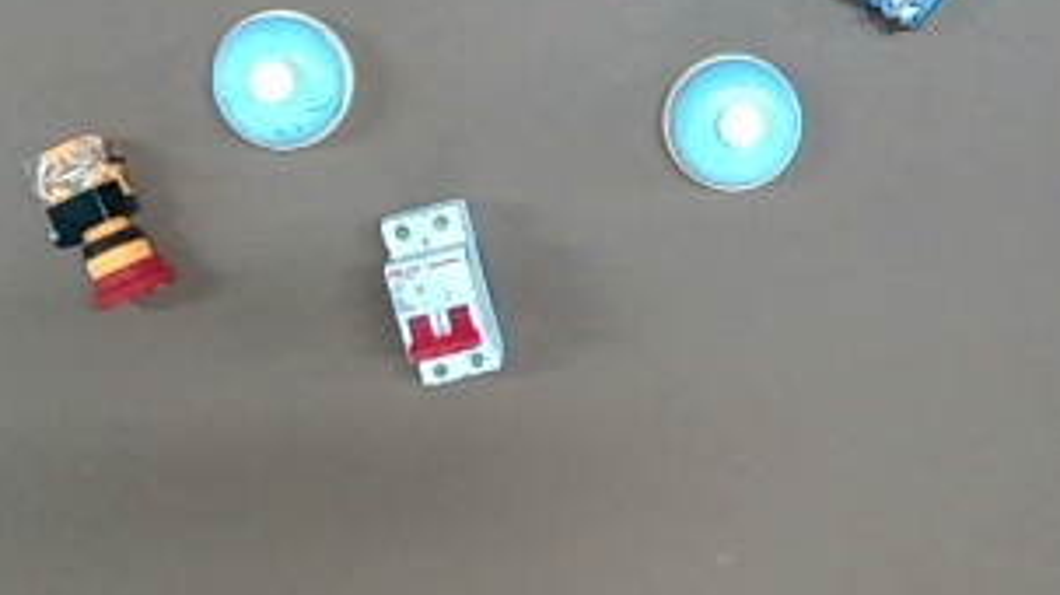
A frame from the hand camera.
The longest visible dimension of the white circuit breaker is 3.1 inches.
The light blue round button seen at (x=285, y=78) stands 1.6 inches high.
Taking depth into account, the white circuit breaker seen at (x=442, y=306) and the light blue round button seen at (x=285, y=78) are 4.8 inches apart.
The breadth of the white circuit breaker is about 1.6 inches.
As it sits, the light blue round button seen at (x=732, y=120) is 1.5 inches tall.
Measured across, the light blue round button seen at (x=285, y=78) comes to 2.3 inches.
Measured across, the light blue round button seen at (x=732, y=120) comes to 2.4 inches.
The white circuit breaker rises 2.7 inches from the work surface.
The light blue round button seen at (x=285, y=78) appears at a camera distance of 23.4 inches.
